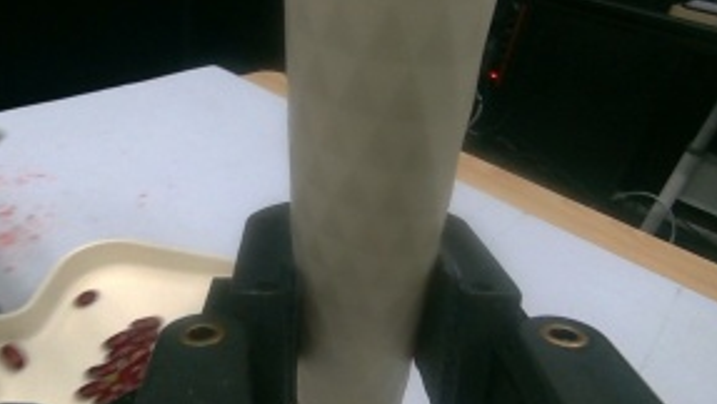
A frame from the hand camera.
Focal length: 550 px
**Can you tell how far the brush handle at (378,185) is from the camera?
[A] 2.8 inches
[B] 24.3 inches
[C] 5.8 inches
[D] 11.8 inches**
A

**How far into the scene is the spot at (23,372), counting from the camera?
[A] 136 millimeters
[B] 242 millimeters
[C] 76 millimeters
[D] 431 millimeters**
B

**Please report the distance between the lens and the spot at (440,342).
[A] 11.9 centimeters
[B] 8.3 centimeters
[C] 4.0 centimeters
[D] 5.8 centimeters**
B

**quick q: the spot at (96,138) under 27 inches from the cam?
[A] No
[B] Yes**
B

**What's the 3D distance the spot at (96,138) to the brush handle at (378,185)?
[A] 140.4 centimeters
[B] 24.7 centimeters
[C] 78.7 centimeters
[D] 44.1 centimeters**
D

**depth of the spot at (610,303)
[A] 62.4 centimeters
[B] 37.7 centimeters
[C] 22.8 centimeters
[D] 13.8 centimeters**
B

